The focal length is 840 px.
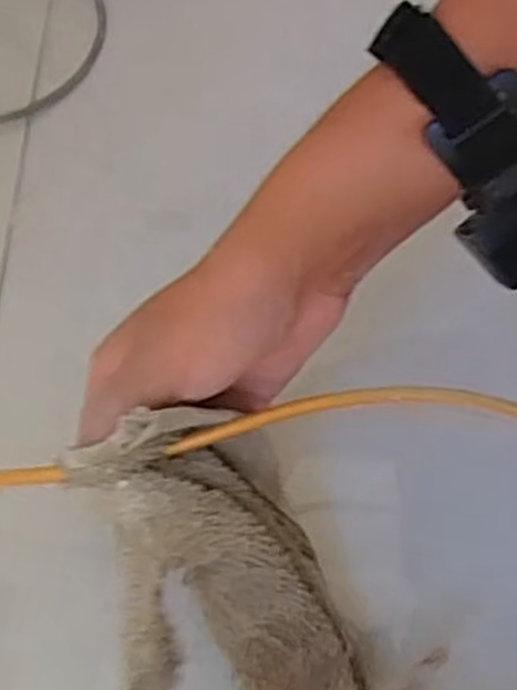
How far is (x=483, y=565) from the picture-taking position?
41.8cm

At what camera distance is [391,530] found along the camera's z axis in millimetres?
425

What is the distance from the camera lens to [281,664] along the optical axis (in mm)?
358

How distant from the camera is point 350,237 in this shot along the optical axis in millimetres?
296

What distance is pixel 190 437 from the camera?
0.32m

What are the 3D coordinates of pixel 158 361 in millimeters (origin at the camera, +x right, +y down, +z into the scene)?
(-35, 5, 294)

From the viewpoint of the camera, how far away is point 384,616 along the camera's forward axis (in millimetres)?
410

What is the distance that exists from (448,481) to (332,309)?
157 mm

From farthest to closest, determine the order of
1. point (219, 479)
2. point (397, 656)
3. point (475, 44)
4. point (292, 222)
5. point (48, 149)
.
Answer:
point (48, 149), point (397, 656), point (219, 479), point (292, 222), point (475, 44)

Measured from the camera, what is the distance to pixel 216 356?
0.960ft

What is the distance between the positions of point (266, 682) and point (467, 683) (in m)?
0.10

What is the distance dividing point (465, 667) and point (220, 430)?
0.18m

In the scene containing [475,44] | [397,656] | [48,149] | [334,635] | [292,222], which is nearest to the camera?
[475,44]

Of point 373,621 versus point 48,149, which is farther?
point 48,149

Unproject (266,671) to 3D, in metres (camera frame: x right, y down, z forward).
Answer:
(0.003, 0.134, 0.359)

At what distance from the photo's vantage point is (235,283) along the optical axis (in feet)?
0.96

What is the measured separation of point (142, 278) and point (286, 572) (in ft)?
0.62

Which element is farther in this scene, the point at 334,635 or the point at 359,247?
the point at 334,635

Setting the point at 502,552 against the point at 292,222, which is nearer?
the point at 292,222

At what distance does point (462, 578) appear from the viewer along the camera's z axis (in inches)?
16.38

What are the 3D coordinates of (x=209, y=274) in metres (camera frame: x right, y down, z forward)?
(-0.017, -0.025, 0.298)

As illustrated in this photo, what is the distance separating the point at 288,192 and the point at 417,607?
0.22 meters

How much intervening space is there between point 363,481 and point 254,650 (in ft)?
0.35
